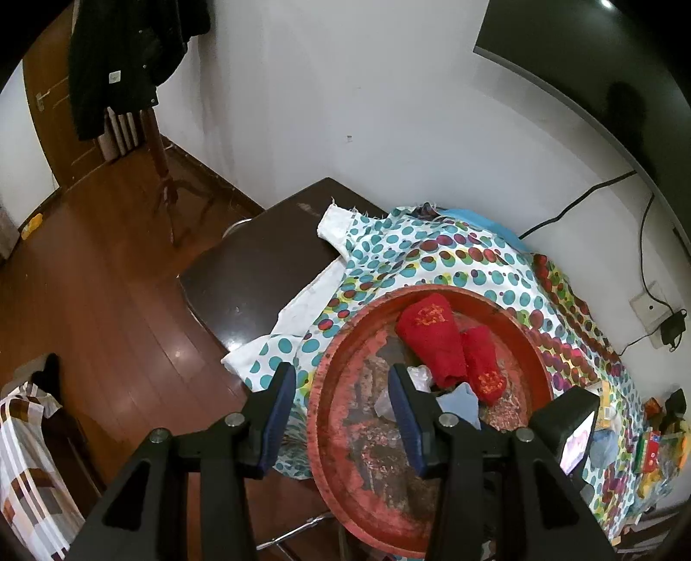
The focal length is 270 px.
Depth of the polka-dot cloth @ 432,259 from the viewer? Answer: around 0.371 metres
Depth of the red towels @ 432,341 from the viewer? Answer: around 0.259 metres
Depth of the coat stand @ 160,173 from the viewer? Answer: around 0.854 metres
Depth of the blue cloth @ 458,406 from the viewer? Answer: around 0.236 metres
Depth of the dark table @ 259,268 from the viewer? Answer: around 0.507 metres
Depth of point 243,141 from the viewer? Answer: around 0.846 metres
